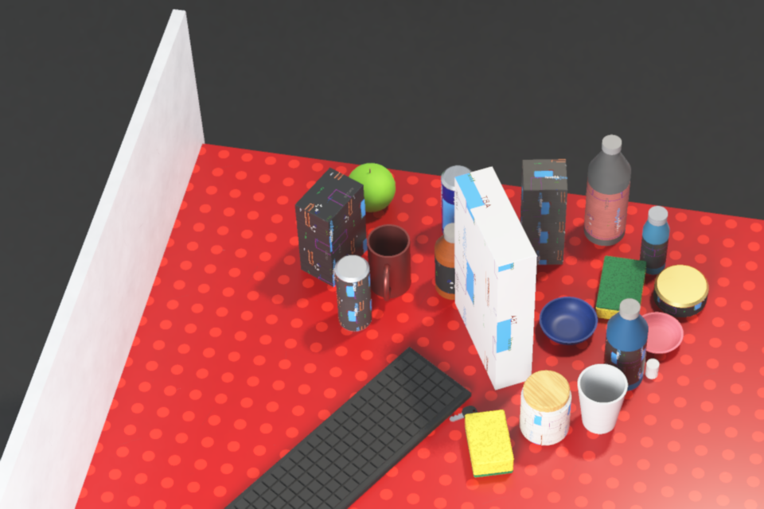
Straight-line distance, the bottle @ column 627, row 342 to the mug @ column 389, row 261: 0.4 m.
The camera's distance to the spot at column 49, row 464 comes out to 2.9 m.
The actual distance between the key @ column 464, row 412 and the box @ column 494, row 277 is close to 0.3 m.
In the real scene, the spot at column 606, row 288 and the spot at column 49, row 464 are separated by 0.9 m, point to point.
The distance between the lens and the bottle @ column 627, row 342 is 3.1 m.
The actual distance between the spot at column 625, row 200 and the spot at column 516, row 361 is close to 0.3 m.
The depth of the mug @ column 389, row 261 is 3.2 m.
